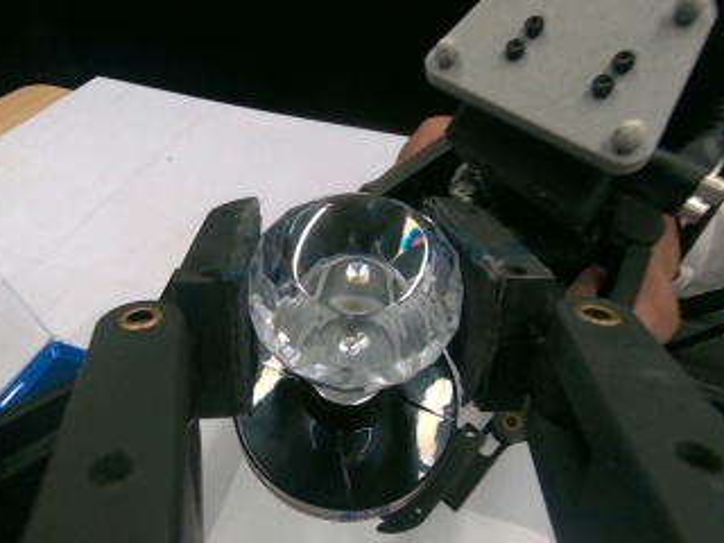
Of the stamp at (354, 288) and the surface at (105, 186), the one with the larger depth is the surface at (105, 186).
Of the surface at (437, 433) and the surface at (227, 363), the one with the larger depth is the surface at (437, 433).
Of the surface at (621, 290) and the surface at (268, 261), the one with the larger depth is the surface at (621, 290).
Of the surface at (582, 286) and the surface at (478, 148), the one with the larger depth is the surface at (582, 286).
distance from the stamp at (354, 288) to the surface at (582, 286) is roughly 3.6 inches
